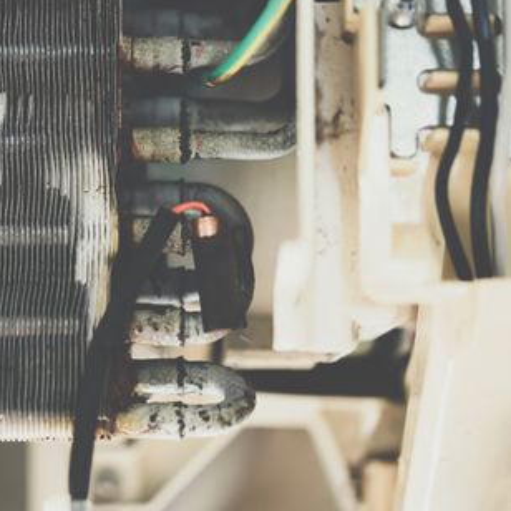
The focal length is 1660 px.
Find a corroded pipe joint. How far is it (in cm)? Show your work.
Pixel: (183, 400)
Edges: (111, 418), (253, 390)
Apparent size = √((253 - 111)² + (418 - 390)²) = 145 px
Physical size ≈ 3.4 cm
Distance from the camera = focal length · physical size / apparent size = 1660 · 3.4 / 145 = 38.9 cm
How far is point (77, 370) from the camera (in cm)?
38.4
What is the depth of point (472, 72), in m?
0.365
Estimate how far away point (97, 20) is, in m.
0.388
